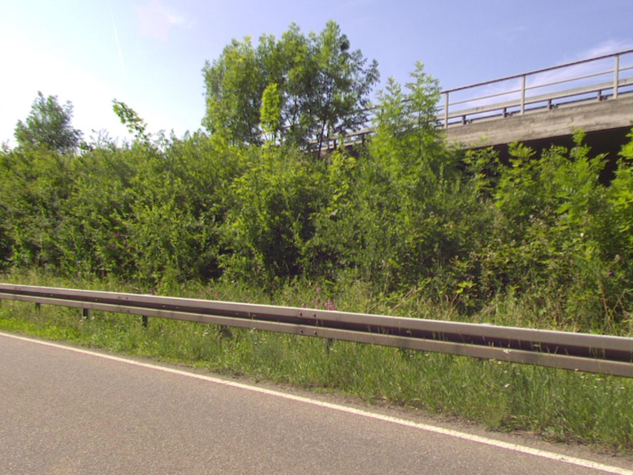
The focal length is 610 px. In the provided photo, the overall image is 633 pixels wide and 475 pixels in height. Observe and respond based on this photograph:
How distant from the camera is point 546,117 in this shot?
14.9m

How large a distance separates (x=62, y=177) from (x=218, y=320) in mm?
12715

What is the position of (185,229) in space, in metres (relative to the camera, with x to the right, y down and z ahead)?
(-2.88, -0.18, 13.60)

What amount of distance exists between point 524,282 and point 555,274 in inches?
18.2

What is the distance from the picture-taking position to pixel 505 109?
627 inches

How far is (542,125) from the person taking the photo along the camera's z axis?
1502 cm

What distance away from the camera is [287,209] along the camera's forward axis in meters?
12.6

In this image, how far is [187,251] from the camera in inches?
525

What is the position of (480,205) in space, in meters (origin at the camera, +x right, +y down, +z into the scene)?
(2.94, -0.55, 10.75)

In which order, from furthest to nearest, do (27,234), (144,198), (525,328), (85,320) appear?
(27,234) > (144,198) > (85,320) > (525,328)

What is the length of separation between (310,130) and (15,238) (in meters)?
9.10

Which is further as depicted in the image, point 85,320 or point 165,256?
point 165,256

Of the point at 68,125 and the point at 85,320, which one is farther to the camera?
the point at 68,125

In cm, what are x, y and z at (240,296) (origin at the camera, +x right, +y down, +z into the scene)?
(-128, 97, 1046)

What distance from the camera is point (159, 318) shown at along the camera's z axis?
29.1 feet

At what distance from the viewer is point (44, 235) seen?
1785 cm

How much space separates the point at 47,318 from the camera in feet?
38.6

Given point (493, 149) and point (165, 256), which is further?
point (493, 149)

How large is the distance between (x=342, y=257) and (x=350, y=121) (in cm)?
741

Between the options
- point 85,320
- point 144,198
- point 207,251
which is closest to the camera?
point 85,320

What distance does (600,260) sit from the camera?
7.65 metres

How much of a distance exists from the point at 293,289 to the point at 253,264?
3.43ft

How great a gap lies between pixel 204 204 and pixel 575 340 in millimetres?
8950
